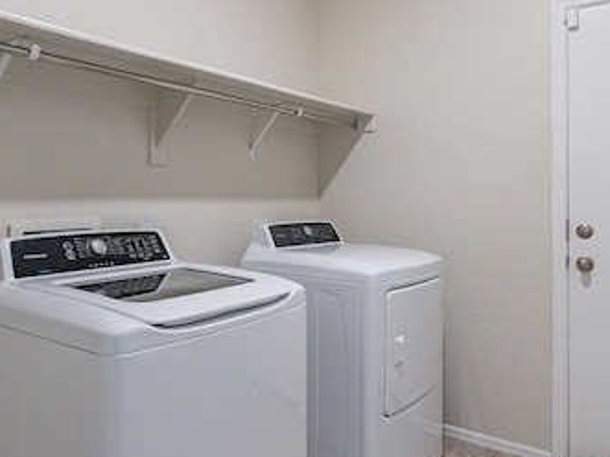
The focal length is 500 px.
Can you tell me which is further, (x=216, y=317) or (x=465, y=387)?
(x=465, y=387)

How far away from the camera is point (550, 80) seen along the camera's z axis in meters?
2.18

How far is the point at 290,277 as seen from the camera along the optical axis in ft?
6.57

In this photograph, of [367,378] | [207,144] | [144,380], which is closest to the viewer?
[144,380]

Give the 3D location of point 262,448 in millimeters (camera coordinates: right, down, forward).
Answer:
(-104, 525, 1241)

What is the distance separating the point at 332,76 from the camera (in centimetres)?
287

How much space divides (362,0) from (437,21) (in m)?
0.48

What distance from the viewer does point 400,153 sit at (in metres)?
2.63

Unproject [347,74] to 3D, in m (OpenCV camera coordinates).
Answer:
(0.24, -0.87, 2.81)

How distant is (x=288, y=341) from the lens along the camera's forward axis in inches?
51.8

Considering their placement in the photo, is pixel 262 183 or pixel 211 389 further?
pixel 262 183

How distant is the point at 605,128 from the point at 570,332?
0.87 m

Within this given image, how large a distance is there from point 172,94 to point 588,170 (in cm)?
173

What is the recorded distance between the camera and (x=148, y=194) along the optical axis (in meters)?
1.96

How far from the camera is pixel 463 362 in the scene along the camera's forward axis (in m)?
2.49

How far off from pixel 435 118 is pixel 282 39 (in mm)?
905

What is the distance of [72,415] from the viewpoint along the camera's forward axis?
989 millimetres

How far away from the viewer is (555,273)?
2.22m

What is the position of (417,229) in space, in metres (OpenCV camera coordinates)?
(0.57, 0.00, 2.59)

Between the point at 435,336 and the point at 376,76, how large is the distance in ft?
4.56

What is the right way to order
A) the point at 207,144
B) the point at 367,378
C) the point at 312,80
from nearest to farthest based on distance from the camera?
1. the point at 367,378
2. the point at 207,144
3. the point at 312,80

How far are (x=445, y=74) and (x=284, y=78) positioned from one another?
82 cm
